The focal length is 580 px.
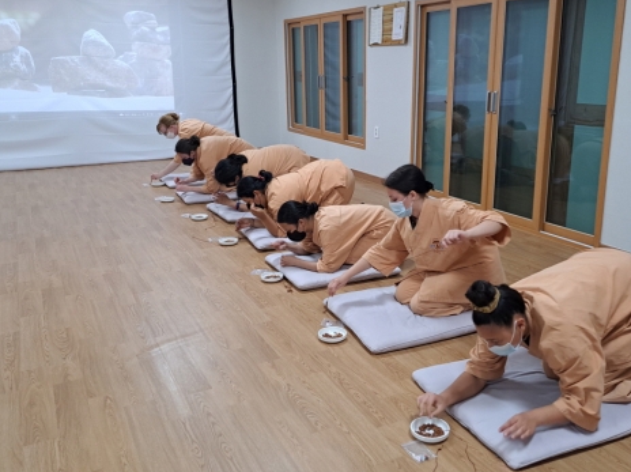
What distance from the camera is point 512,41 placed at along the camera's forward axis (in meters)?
4.28

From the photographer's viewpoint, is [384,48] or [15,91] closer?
[384,48]

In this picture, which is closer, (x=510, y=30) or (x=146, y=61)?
(x=510, y=30)

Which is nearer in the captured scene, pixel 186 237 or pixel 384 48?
pixel 186 237

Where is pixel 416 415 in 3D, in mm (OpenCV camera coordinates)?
(376, 662, 2122)

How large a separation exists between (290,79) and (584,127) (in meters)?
4.90

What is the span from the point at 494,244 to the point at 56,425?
1980 millimetres

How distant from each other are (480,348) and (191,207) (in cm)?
380

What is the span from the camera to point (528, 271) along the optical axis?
3.49 metres

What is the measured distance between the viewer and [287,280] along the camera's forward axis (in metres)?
3.47

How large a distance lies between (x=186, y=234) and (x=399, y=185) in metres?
2.33

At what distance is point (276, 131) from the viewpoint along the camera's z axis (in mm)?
8479

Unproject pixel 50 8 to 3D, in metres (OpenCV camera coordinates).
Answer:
(-3.14, -2.71, 7.00)

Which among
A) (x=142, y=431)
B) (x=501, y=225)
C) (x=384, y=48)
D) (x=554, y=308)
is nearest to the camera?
(x=554, y=308)

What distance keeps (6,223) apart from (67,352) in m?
2.69

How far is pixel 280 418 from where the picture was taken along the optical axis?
2.15 m

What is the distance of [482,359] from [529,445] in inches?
12.4

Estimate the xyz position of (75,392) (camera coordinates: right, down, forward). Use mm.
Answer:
(-954, 623, 2370)

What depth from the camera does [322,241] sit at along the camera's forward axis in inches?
135

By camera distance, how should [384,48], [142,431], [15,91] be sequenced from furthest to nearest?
[15,91] → [384,48] → [142,431]

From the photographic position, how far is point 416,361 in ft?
8.24

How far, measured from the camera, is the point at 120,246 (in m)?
4.21

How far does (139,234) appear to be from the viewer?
450 centimetres
